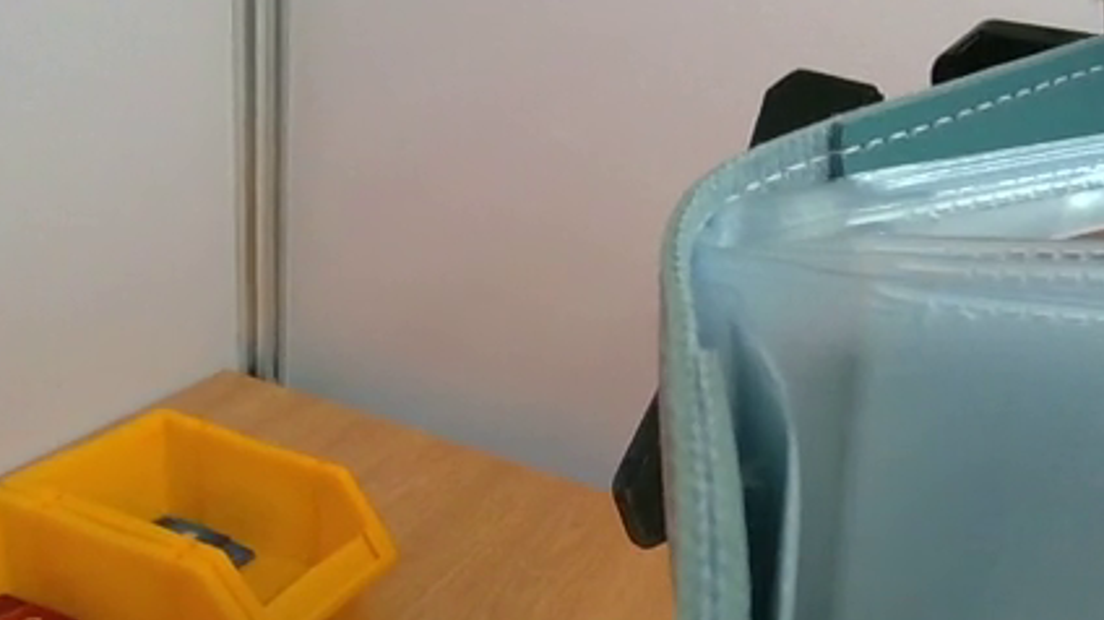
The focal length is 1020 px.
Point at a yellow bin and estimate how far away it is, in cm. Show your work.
Position in the image: (287, 504)
Endpoints: (109, 433), (358, 593)
Apparent size = √((358 - 109)² + (593 - 433)²) = 296 px
Physical size ≈ 18.6 cm
Distance = focal length · physical size / apparent size = 1020 · 18.6 / 296 = 64.1 cm
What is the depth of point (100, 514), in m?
0.547
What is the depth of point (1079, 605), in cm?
9.2
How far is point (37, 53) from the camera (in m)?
0.630
